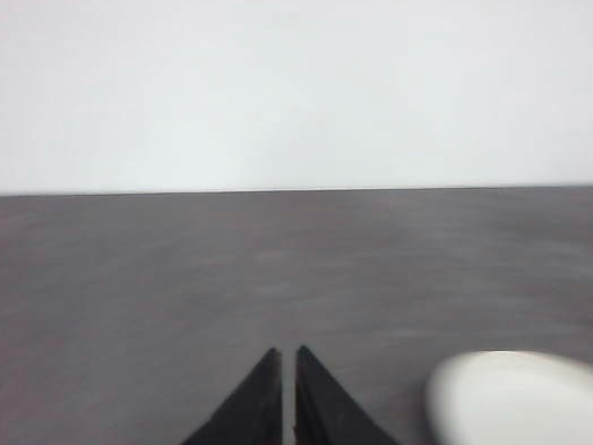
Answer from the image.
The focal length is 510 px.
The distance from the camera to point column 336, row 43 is 72 cm.
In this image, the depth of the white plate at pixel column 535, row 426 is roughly 40 cm.
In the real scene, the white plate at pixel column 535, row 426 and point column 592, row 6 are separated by 67 cm, point to point.
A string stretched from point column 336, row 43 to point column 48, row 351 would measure 53 cm.
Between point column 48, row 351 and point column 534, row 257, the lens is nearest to point column 48, row 351.
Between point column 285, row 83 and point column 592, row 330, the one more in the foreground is point column 592, row 330.
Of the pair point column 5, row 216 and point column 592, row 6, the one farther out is point column 592, row 6.
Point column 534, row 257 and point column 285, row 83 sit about 41 cm from each other.
